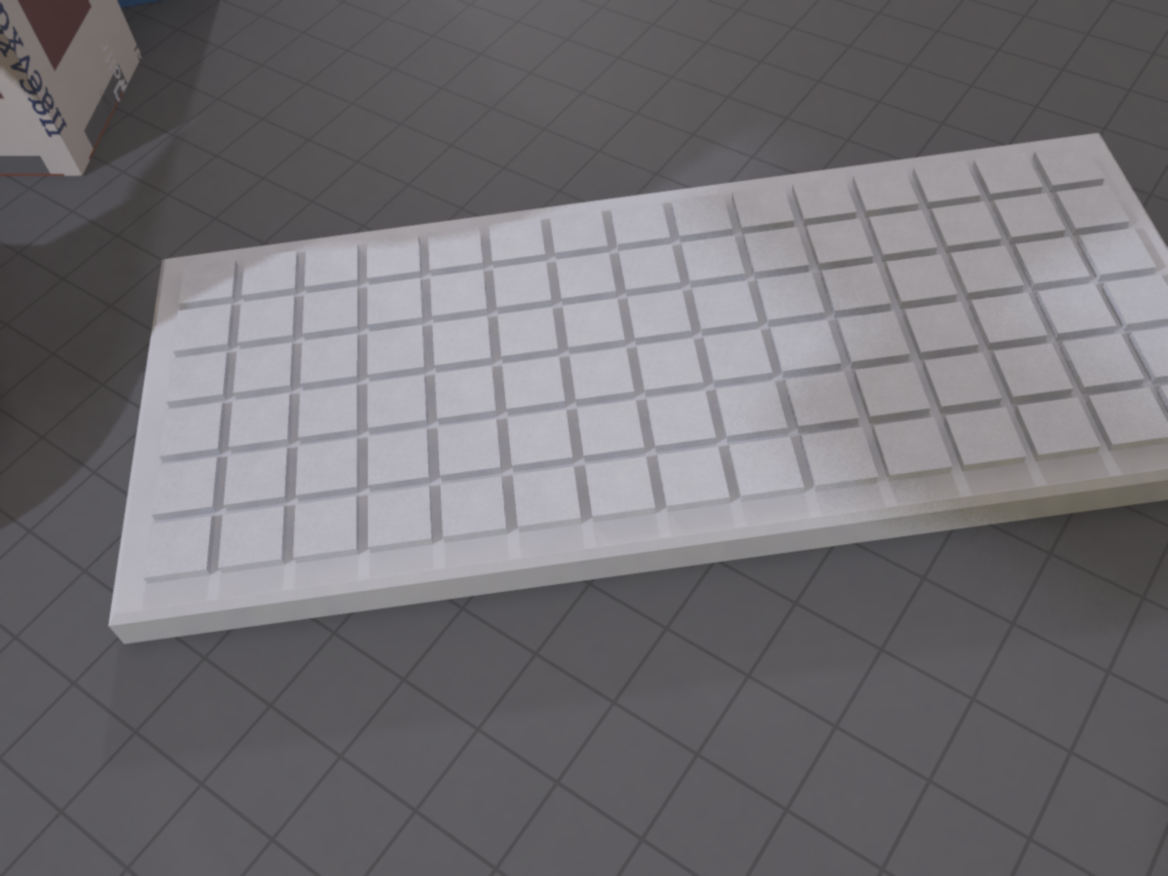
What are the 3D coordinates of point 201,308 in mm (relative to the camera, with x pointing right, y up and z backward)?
(-114, 39, -345)

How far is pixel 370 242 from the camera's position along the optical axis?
14.01 inches

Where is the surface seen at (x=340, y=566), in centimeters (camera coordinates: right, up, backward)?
(-6.2, -3.3, -29.1)

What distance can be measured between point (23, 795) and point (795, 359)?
22.4 centimetres

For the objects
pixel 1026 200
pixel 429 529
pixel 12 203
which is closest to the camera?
pixel 429 529

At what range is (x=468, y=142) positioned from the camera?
1.336ft

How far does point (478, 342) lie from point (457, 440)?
35 mm

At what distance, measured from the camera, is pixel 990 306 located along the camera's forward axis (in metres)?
0.322

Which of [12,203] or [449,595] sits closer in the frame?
[449,595]

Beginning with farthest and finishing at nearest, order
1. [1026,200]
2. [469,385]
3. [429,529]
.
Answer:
[1026,200], [469,385], [429,529]

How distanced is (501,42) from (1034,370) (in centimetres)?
24.2

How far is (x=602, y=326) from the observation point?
0.328 m

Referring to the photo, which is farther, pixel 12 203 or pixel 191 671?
pixel 12 203

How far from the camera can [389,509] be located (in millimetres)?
297

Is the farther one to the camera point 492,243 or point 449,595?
point 492,243

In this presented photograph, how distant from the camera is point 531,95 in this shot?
42.0cm

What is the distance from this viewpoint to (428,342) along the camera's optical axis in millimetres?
334

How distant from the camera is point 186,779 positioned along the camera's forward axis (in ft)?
0.904

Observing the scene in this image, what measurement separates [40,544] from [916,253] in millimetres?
262

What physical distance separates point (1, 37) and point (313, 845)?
272mm

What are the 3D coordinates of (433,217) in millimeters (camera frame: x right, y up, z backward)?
(-50, 74, -385)

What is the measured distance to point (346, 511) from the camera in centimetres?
29.7

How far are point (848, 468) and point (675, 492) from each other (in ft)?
0.146
